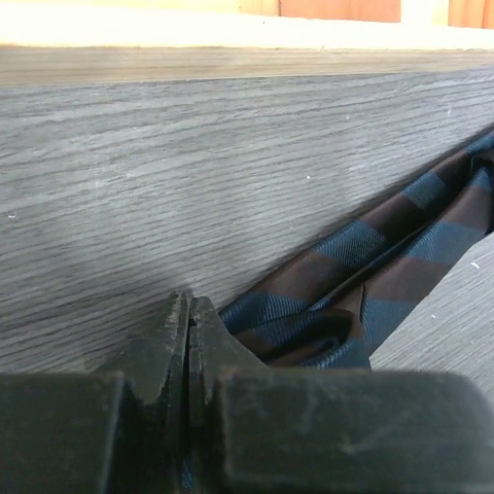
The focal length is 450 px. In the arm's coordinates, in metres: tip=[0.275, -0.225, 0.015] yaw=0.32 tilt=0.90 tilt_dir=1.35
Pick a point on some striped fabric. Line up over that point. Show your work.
Striped fabric: pixel (316, 316)
Spot straight below the gripper: (180, 300)
Gap right in the picture ≈ 0.054 m
Gap up in the picture ≈ -0.011 m
Picture right, in the arm's axes = (cos(yaw), sin(yaw)) = (cos(0.32), sin(0.32)) = (0.949, 0.315)
Picture up, in the arm's axes = (-sin(yaw), cos(yaw)) = (-0.315, 0.949)
Move = gap right * picture right + gap up * picture up = 0.054 * (0.949, 0.315) + (-0.011) * (-0.315, 0.949) = (0.055, 0.007) m
New position = tip + move = (0.275, -0.225) + (0.055, 0.007) = (0.330, -0.218) m
Distance to move = sqrt(0.055^2 + 0.007^2) = 0.055 m
Lined up to begin with (within 0.02 m)? 0.055 >= 0.02, so no
